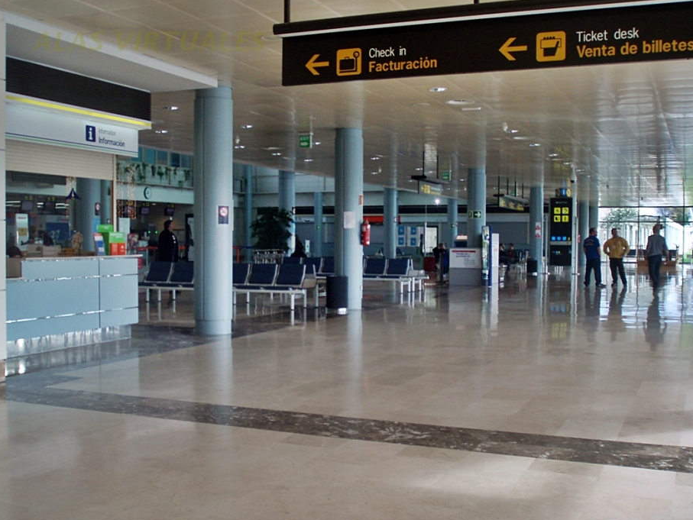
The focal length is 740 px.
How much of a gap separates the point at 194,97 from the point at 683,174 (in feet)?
65.9

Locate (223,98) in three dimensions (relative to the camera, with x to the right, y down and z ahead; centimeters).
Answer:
(-184, -241, 1113)

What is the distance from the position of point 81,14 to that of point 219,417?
14.8 ft

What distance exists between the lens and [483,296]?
19141 millimetres

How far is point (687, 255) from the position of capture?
149ft

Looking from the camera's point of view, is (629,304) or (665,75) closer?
(665,75)

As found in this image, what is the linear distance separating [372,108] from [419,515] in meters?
10.1

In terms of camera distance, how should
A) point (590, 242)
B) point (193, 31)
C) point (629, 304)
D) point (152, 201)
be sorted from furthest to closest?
point (152, 201) > point (590, 242) > point (629, 304) > point (193, 31)

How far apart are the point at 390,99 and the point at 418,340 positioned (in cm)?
412

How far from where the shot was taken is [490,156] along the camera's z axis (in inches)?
816

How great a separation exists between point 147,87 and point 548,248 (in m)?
31.4

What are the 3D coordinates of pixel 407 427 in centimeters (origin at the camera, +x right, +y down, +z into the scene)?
(46, 127, 562)

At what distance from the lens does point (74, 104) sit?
31.3 feet

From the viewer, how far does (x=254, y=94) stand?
11824 mm

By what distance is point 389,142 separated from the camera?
18.0 meters

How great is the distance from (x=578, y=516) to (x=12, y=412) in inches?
182

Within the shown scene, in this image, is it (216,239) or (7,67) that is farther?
(216,239)

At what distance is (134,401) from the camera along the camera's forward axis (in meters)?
6.55

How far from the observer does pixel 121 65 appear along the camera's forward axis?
9291 mm

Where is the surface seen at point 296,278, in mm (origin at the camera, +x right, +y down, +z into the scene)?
(-1020, 377, 15257)

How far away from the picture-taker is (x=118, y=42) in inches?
340

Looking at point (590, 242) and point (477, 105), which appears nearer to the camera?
point (477, 105)

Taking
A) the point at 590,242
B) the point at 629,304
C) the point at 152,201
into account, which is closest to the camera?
the point at 629,304
